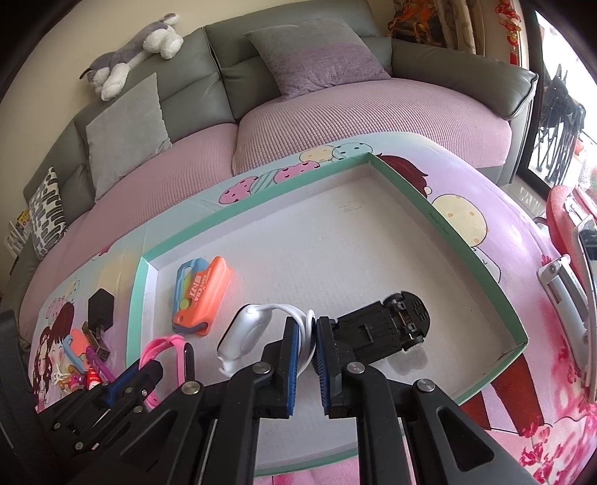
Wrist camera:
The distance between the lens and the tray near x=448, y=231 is 15.0 centimetres.
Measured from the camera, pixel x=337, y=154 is 29.6 centimetres away.
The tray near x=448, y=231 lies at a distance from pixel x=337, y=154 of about 20.5 centimetres.
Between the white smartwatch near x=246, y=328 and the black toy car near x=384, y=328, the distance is 7.8 centimetres.
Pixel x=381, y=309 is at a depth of 13.1 centimetres.
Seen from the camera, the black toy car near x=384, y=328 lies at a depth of 12.5 centimetres.
